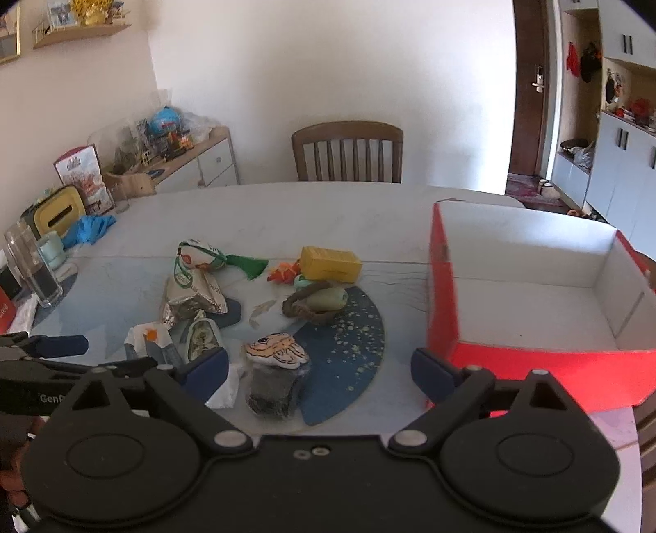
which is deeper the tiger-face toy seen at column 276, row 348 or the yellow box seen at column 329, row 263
the yellow box
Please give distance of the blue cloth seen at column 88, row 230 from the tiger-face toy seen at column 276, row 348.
around 67.4 centimeters
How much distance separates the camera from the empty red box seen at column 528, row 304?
around 32.5 centimeters
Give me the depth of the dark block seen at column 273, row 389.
around 25.4 centimeters
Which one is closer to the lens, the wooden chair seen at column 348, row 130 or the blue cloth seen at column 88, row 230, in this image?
the blue cloth
